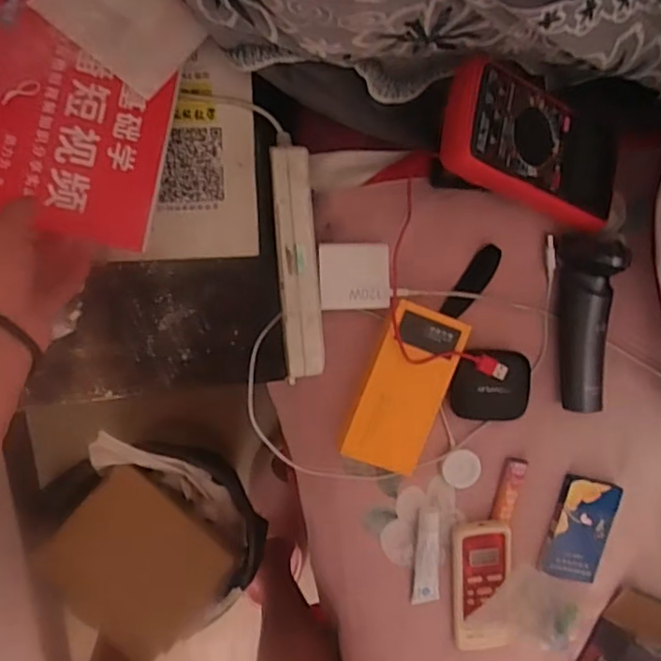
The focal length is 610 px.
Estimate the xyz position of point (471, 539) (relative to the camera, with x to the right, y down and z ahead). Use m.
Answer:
(0.133, 0.197, 0.580)

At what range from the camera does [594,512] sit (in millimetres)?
591

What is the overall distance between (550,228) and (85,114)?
1.299 ft

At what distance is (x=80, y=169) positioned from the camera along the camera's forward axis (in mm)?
459

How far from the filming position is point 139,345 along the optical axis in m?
0.54

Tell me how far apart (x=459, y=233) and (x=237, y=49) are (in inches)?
9.41

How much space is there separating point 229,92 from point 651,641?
66.5cm

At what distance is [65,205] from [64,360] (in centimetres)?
14.3

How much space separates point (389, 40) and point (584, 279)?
26.6 centimetres

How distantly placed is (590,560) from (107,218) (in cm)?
54.1

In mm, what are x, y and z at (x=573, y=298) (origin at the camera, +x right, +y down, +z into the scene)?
(220, -29, 556)

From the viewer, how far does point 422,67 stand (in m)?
0.50

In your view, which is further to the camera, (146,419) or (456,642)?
(146,419)

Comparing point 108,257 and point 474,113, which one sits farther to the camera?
point 108,257

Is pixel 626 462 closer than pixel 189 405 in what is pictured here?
Yes

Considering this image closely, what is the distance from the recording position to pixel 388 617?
59.2 cm

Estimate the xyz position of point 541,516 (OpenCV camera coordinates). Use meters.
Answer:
(0.204, 0.180, 0.594)

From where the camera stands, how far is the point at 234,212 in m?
0.52

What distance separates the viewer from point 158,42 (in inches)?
18.63

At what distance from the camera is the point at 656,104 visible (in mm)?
526

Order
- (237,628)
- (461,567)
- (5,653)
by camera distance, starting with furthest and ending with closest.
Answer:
(237,628) → (5,653) → (461,567)

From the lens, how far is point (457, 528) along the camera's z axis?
57.6 cm

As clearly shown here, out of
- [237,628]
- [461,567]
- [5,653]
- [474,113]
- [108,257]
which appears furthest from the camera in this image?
[237,628]
